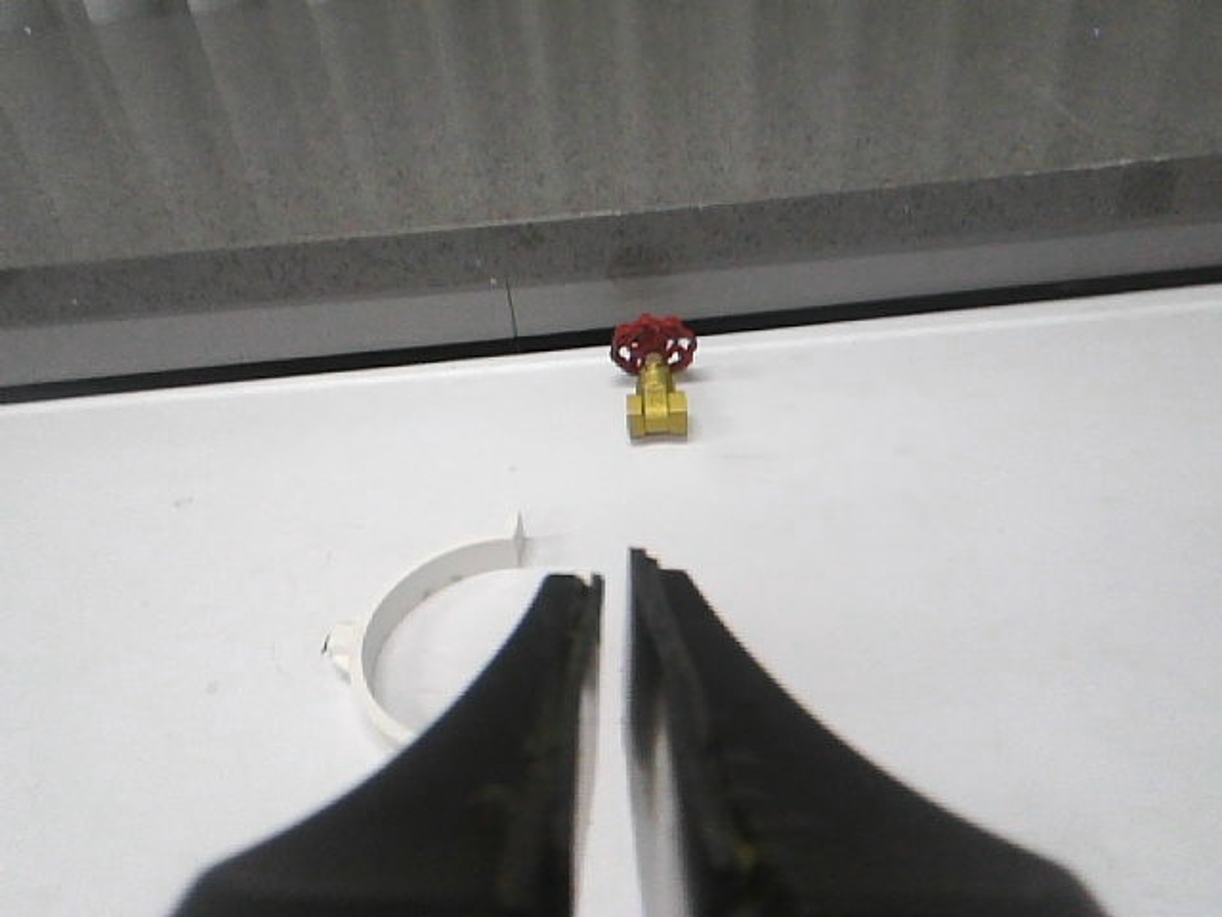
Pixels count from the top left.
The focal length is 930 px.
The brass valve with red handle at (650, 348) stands 42 millimeters high.
